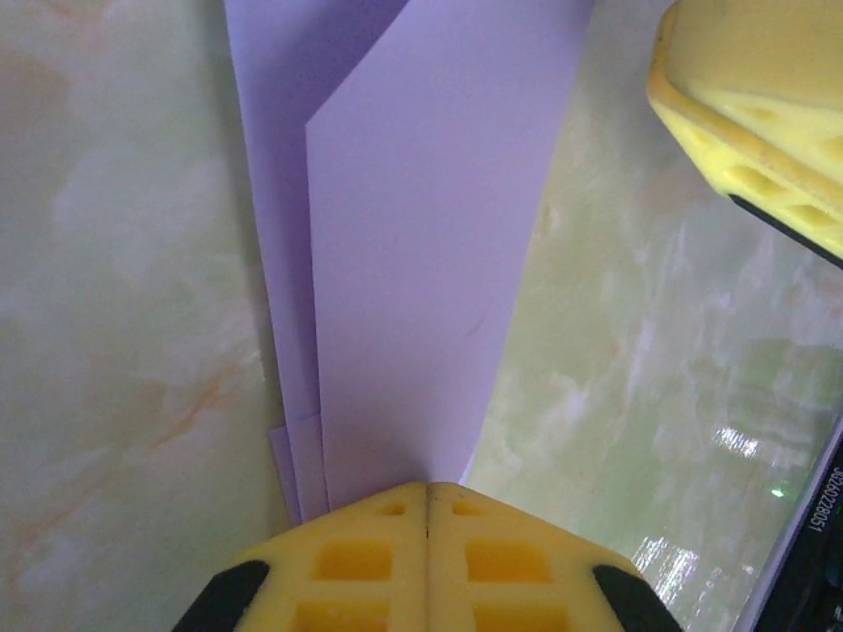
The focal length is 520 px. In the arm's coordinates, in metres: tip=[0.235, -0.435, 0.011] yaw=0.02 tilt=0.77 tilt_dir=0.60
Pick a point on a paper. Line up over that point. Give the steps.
Paper: at (416, 138)
Where the gripper would land: (427, 477)
Gap right in the image ~ -0.008 m
Gap up in the image ~ 0.058 m
Image right, in the arm's axes = (cos(yaw), sin(yaw)) = (cos(0.02), sin(0.02)) = (1.000, 0.020)
Image up, in the arm's axes = (-sin(yaw), cos(yaw)) = (-0.020, 1.000)
Move = gap right * image right + gap up * image up = -0.008 * (1.000, 0.020) + 0.058 * (-0.020, 1.000) = (-0.009, 0.058) m
New position = tip + move = (0.235, -0.435) + (-0.009, 0.058) = (0.226, -0.377) m
Distance to move = sqrt((-0.009)**2 + 0.058**2) = 0.059 m
Already lined up (within 0.02 m)? 0.059 >= 0.02, so no
